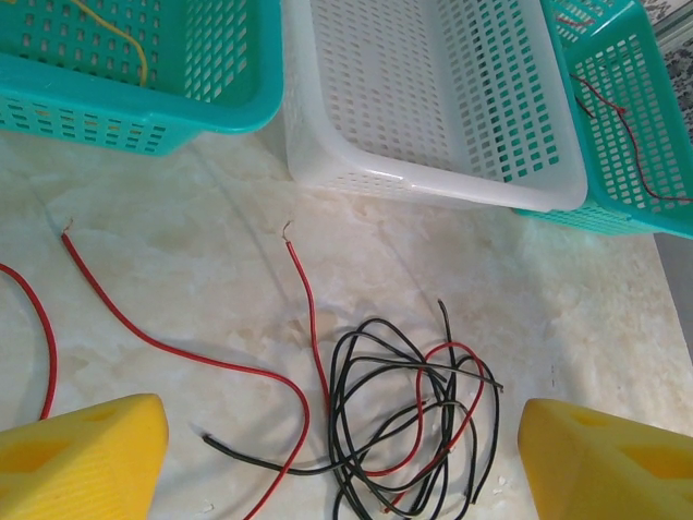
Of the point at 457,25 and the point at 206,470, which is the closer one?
the point at 206,470

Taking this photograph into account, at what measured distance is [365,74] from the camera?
399mm

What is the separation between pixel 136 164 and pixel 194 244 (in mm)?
63

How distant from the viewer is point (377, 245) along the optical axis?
0.359m

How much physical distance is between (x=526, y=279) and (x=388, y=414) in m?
0.228

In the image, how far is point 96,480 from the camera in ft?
0.225

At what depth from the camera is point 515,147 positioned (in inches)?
15.59

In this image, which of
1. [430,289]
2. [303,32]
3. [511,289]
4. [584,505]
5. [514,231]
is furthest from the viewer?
[514,231]

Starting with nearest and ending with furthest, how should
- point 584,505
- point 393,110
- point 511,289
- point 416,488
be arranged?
1. point 584,505
2. point 416,488
3. point 393,110
4. point 511,289

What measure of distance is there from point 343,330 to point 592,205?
25.2 cm

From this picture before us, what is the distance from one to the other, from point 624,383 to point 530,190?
12.99 inches

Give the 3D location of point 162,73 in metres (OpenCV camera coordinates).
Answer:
(-0.126, -0.128, 0.291)

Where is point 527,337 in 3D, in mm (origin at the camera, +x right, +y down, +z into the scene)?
(180, 77, 427)

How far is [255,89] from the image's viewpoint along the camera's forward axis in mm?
212

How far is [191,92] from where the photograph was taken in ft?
0.912

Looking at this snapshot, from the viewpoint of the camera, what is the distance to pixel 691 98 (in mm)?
678

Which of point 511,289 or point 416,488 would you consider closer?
point 416,488

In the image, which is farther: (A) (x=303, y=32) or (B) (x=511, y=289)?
(B) (x=511, y=289)

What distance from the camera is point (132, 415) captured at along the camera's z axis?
3.14 inches

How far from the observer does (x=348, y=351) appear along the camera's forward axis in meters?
0.315

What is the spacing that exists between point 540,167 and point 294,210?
0.223 metres

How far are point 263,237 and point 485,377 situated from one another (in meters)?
0.218

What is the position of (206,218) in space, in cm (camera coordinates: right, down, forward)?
(-9.4, -2.8, 28.7)
